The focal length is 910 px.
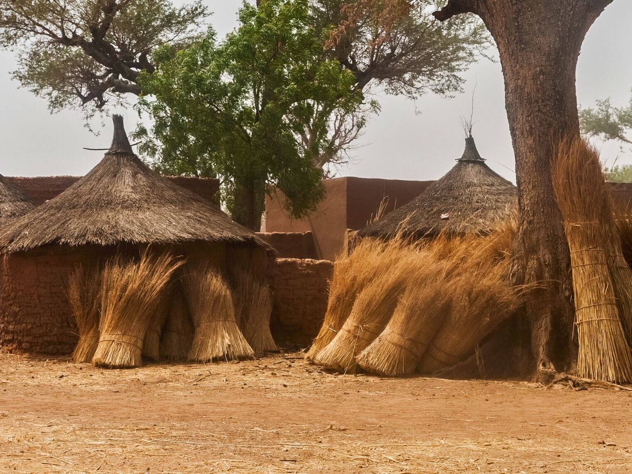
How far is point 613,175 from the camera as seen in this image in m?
31.8

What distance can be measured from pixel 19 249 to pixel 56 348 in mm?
978

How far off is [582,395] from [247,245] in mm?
3962

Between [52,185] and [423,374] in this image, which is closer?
[423,374]

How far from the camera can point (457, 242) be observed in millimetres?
7610

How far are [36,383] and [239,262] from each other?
2.80 metres

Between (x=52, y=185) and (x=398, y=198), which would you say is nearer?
(x=52, y=185)

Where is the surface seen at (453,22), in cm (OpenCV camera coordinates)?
(298, -468, 1996)

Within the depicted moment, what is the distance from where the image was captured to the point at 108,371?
7442 millimetres

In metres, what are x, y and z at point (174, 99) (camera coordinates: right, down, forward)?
(-2.10, -2.05, 13.34)

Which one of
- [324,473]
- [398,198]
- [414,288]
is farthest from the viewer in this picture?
[398,198]

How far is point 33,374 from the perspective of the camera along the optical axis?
734 centimetres

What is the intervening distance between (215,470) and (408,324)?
317 centimetres

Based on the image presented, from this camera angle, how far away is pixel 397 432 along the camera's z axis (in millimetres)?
4972

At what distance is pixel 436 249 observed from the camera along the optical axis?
7505mm

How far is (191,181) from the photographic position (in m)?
11.4

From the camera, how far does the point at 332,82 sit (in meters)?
13.9

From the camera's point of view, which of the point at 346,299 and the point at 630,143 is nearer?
the point at 346,299

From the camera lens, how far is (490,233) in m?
10.1

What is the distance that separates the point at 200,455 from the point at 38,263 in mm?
4406

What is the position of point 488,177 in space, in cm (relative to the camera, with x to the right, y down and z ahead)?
(242, -83, 1291)

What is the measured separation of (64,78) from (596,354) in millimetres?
16184

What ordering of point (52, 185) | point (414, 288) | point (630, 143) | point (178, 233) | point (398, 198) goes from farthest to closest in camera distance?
point (630, 143), point (398, 198), point (52, 185), point (178, 233), point (414, 288)
